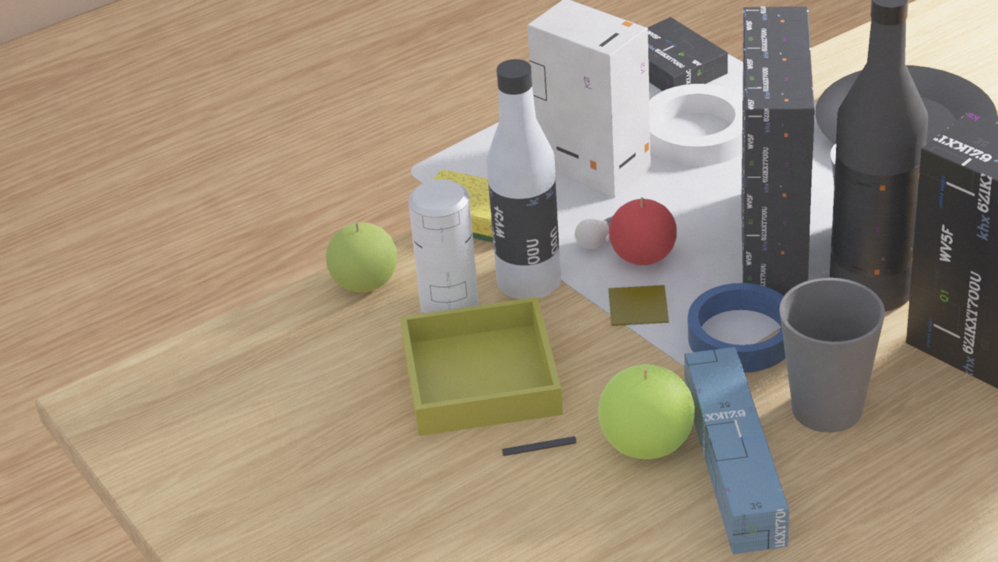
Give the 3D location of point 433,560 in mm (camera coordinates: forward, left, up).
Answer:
(1604, 52, -222)

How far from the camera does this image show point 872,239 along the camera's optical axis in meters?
1.753

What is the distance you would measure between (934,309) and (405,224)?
1.848 metres

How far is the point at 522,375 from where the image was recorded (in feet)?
5.793

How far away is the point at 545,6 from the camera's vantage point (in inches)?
158.34

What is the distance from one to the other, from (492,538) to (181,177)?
7.004ft

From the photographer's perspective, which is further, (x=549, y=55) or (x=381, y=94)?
(x=381, y=94)

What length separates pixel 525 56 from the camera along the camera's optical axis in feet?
12.734

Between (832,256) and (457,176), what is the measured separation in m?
0.380

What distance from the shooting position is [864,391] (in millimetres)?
1672

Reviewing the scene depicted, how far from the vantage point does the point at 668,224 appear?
6.065ft

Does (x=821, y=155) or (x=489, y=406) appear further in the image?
(x=821, y=155)

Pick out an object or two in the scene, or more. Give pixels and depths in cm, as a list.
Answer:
- bottle (879, 165): 170.4 cm

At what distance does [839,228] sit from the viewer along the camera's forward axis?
1773 millimetres

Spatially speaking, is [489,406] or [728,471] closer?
[728,471]

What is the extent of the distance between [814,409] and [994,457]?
15.0 cm

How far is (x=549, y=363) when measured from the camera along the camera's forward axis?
173.5cm

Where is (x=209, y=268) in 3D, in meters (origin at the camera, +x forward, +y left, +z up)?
(3.426, 0.489, 0.021)
